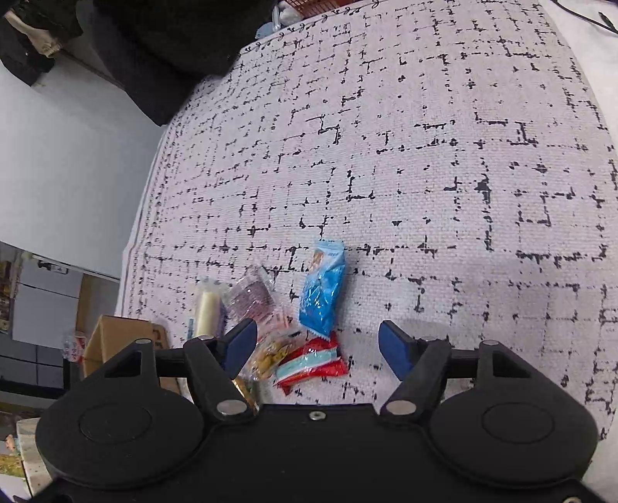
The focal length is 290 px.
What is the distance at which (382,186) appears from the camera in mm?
202

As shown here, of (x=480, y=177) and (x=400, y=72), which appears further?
(x=400, y=72)

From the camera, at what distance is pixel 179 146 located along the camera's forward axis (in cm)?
41.8

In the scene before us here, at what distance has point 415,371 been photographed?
0.073 metres

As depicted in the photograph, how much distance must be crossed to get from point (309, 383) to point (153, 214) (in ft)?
1.244

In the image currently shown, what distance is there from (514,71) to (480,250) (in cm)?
15.8

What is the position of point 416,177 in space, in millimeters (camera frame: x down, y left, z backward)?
(-54, -70, -188)

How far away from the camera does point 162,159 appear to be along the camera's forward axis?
1.454 feet

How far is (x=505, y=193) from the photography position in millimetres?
152

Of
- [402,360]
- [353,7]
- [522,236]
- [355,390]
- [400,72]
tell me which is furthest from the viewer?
[353,7]

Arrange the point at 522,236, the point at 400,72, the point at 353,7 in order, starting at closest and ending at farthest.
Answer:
the point at 522,236 → the point at 400,72 → the point at 353,7

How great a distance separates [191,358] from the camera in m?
0.079

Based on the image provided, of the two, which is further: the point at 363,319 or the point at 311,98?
the point at 311,98

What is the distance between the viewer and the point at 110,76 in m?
0.930

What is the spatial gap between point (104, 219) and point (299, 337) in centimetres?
132.6

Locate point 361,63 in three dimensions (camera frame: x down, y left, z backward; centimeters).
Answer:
(-19.3, -4.5, -24.5)

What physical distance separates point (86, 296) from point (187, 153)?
2259 mm

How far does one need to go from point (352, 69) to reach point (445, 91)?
4.31 inches

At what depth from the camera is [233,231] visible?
0.291 meters

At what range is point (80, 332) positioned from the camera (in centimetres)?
168.5

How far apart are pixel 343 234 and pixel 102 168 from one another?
53.65 inches

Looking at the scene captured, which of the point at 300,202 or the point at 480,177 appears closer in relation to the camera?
the point at 480,177

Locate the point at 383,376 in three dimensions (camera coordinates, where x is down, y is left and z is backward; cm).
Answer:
(7.7, -4.2, -16.8)
